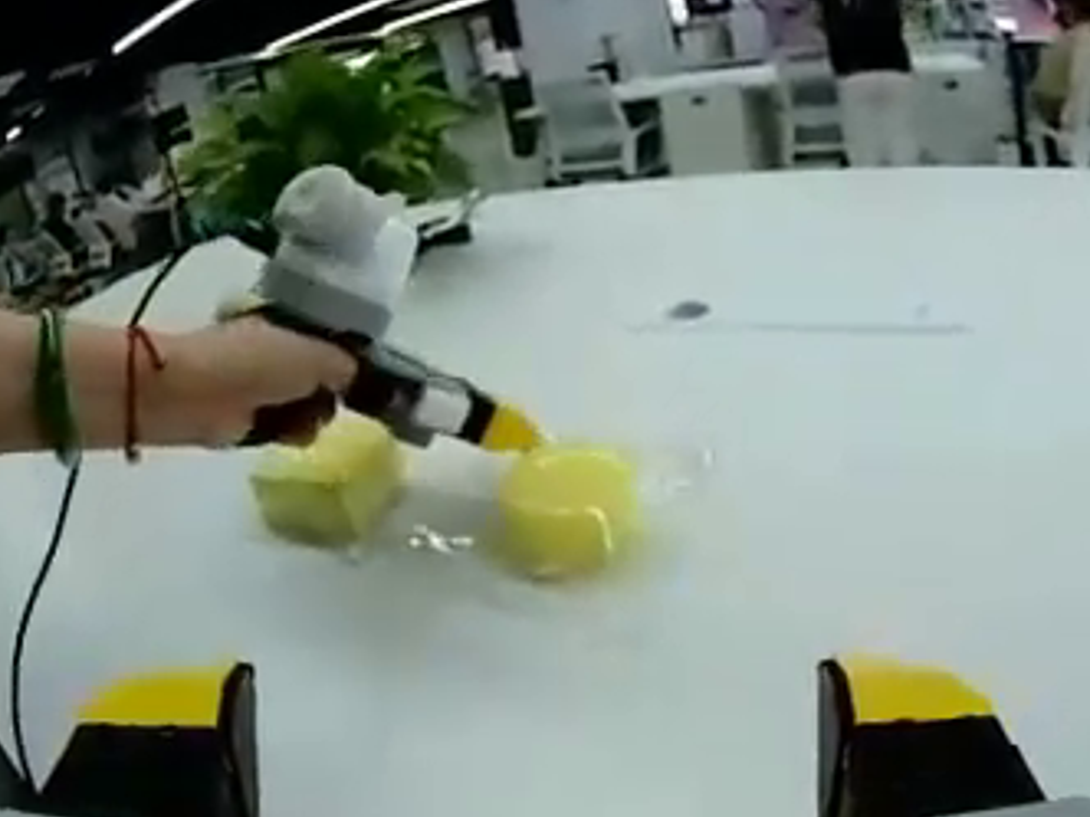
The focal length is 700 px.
- If you cut the photo vertically between the dangling yellow silicone block at pixel x=329, y=490 and the rounded yellow block at pixel x=572, y=500, would the rounded yellow block at pixel x=572, y=500 be on the right-hand piece?
= yes
- Would the camera flash's light be stronger by the time it reached the dangling yellow silicone block at pixel x=329, y=490 than at the plant?
= yes
- Is the claim 'the plant is nearer the camera than the rounded yellow block at pixel x=572, y=500' false?
= yes
